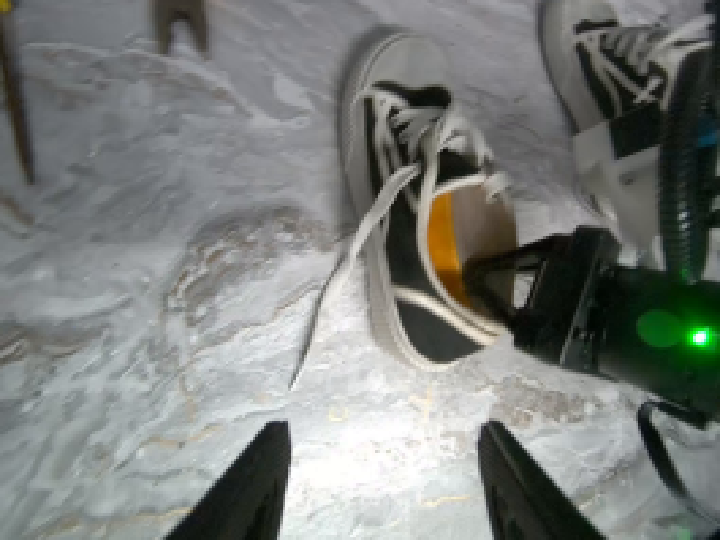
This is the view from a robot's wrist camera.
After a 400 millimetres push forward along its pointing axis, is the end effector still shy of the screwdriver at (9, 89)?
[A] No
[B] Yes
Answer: A
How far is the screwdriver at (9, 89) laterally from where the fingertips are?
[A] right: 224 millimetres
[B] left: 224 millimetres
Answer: B
